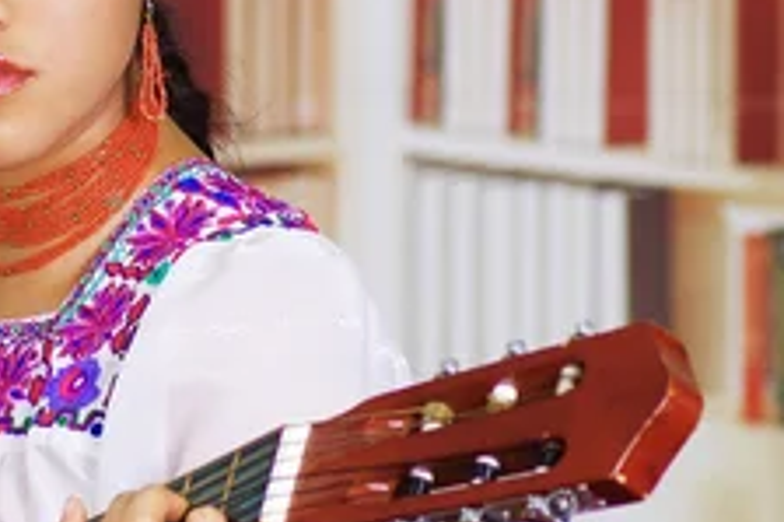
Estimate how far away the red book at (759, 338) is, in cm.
657.4
